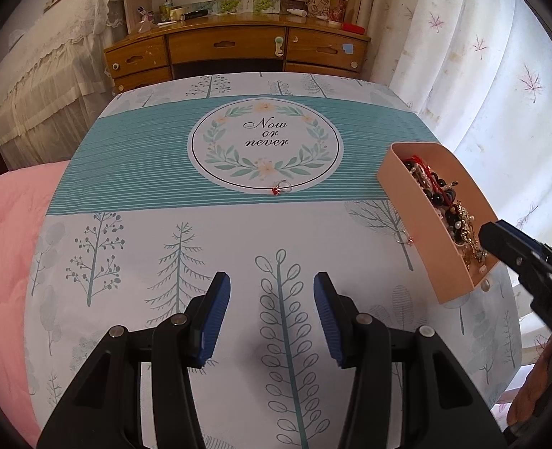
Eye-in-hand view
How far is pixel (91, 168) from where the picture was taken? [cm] Roughly 23.1 cm
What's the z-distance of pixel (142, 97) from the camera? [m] Roughly 0.334 m
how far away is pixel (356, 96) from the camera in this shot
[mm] Roughly 367 mm
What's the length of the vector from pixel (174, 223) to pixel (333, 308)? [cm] Roughly 16.9 cm
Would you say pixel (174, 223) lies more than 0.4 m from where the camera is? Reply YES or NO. NO
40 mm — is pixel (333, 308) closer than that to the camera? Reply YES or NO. NO
